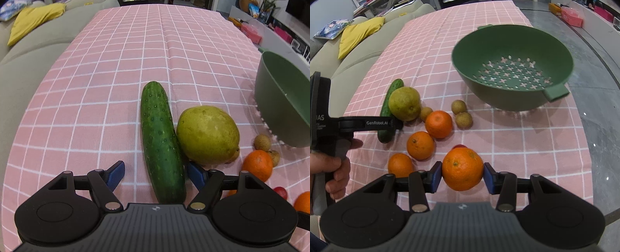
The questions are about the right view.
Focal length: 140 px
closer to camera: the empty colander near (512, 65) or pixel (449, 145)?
pixel (449, 145)
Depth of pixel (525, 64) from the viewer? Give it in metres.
0.279 m
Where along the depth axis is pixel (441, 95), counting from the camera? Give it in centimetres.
28.7 cm
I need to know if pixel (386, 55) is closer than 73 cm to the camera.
yes
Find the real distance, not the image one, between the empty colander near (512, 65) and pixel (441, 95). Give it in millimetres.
163 mm
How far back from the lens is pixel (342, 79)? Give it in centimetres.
55.1 cm
